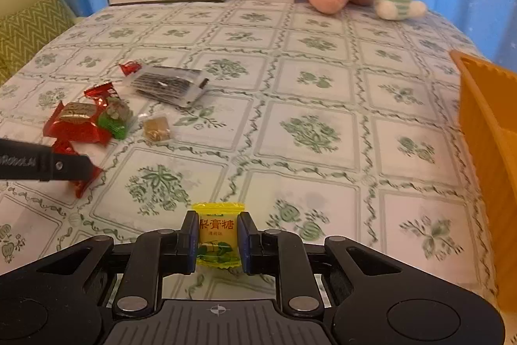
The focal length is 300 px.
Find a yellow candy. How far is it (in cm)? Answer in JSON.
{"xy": [217, 240], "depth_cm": 13.1}
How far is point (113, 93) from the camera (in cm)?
28.7
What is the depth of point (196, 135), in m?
0.253
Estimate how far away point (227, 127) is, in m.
0.257
